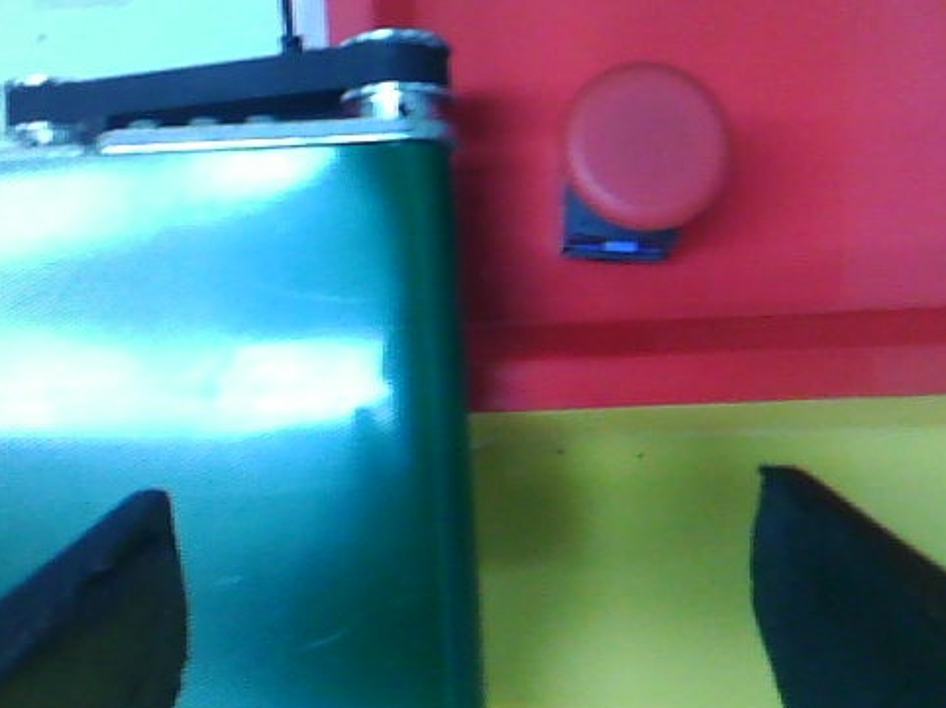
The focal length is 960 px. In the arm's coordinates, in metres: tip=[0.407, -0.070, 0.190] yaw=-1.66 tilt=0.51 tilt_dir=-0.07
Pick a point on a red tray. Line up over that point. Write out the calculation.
Red tray: pixel (880, 8)
Where the gripper would land: (488, 484)
Offset right in the image ≈ 0.123 m
Offset up in the image ≈ 0.140 m
Image right, in the arm's axes = (cos(yaw), sin(yaw)) = (cos(-1.66), sin(-1.66)) = (-0.089, -0.996)
Image up, in the arm's axes = (-sin(yaw), cos(yaw)) = (0.996, -0.089)
Move = offset right · image right + offset up · image up = 0.123 · (-0.089, -0.996) + 0.140 · (0.996, -0.089) = (0.128, -0.135) m
Goal = tip + move = (0.407, -0.070) + (0.128, -0.135) = (0.535, -0.205) m
Length of the move = √(0.128² + (-0.135)²) = 0.186 m
Lined up before the move (within 0.02 m)? 0.186 ≥ 0.02, so no
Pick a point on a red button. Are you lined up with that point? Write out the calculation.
Red button: pixel (648, 146)
Where the gripper would land: (488, 484)
Offset right in the image ≈ 0.038 m
Offset up in the image ≈ 0.077 m
Image right, in the arm's axes = (cos(yaw), sin(yaw)) = (cos(-1.66), sin(-1.66)) = (-0.089, -0.996)
Image up, in the arm's axes = (-sin(yaw), cos(yaw)) = (0.996, -0.089)
Move = offset right · image right + offset up · image up = 0.038 · (-0.089, -0.996) + 0.077 · (0.996, -0.089) = (0.073, -0.045) m
Goal = tip + move = (0.407, -0.070) + (0.073, -0.045) = (0.480, -0.115) m
Length of the move = √(0.073² + (-0.045)²) = 0.086 m
Lined up (within 0.02 m)? 0.086 ≥ 0.02, so no
